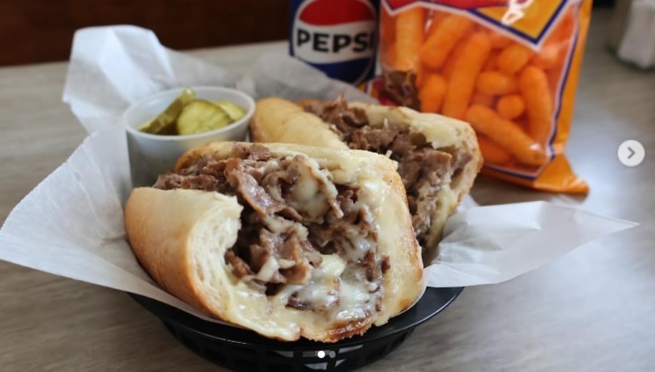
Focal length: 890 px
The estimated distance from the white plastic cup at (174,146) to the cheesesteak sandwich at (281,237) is 12cm.
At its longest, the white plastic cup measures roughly 6cm.
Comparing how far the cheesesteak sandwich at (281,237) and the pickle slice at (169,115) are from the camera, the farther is the pickle slice.
